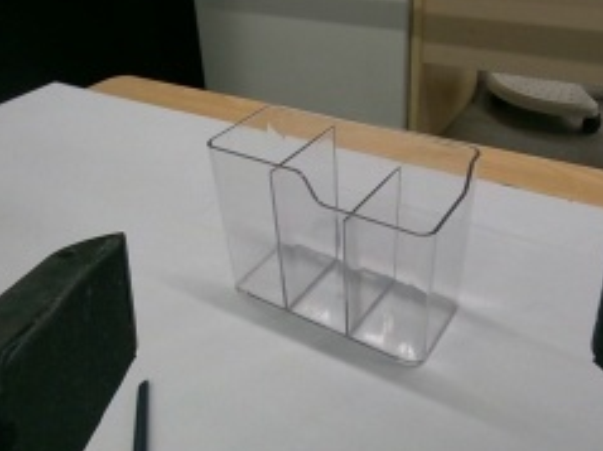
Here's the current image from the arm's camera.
At what distance from the camera does the spot at (584,283) appear?
About 32.5 centimetres.
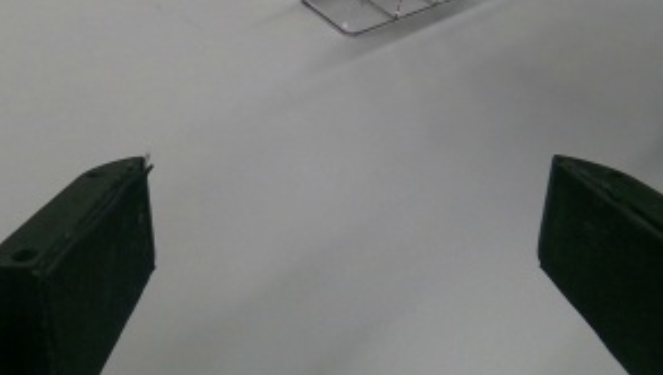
At what distance from the camera does the spot at (568,69) appear?
About 33.0 centimetres.
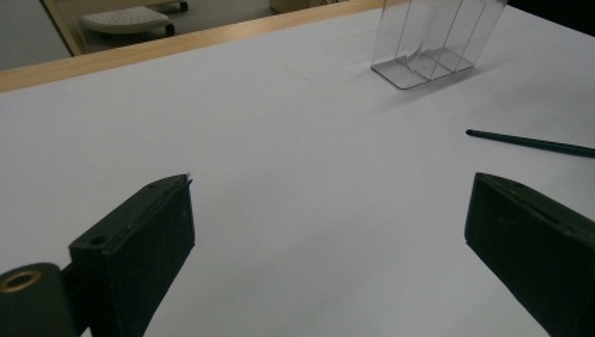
At what distance from the camera does the spot at (514,191) appear?
About 8.1 centimetres.
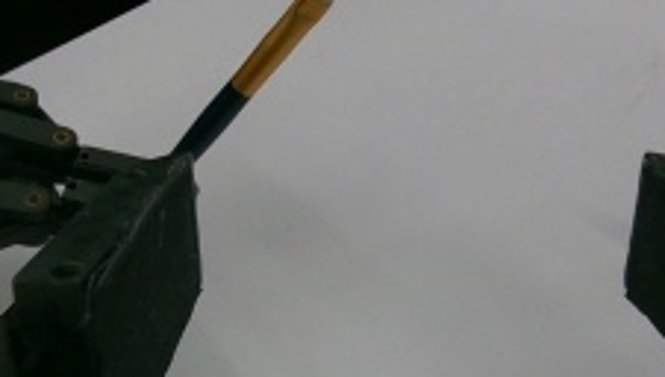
At what distance from the camera does the spot at (139,66) appear?
About 45.1 centimetres.
